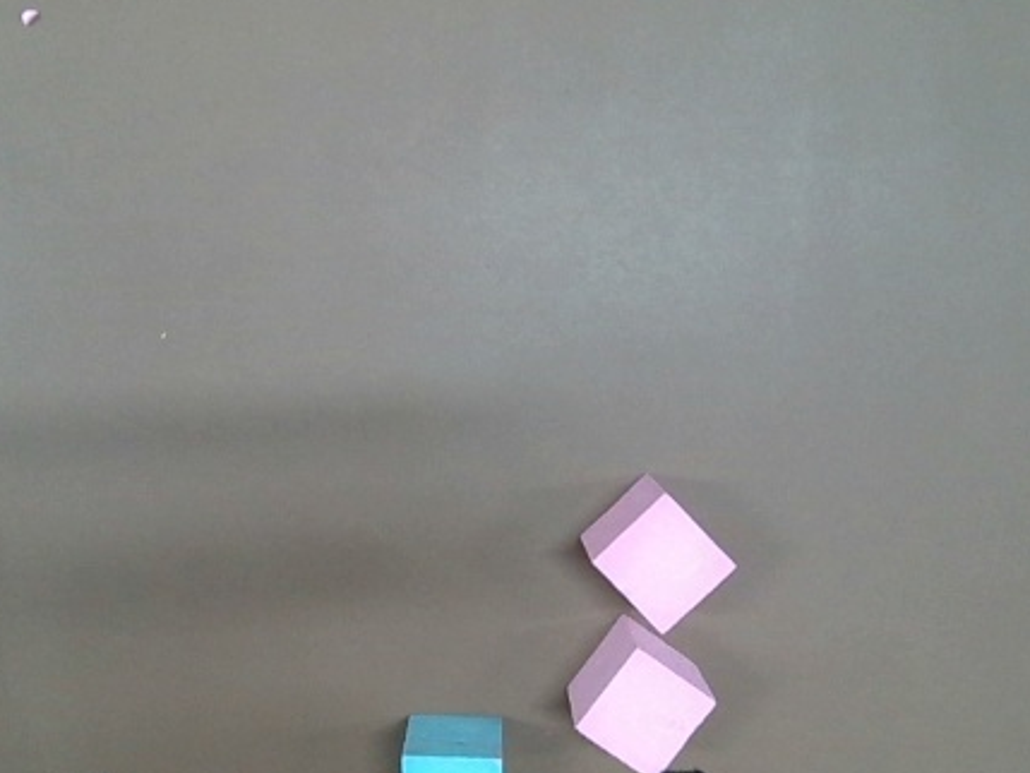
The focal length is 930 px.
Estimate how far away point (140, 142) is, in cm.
56.4
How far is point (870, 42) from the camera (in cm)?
54.2
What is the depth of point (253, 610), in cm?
60.7
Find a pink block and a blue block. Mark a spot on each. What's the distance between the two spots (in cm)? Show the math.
Pink block: pixel (639, 697), depth ~ 54.6 cm
Blue block: pixel (452, 754), depth ~ 56.4 cm
Gap across the image ~ 11.7 cm
Depth gap = 56.4 - 54.6 = 1.8 cm
Total distance = sqrt(gap across the image**2 + depth gap**2) = sqrt(11.7**2 + 1.8**2) = 11.8 cm
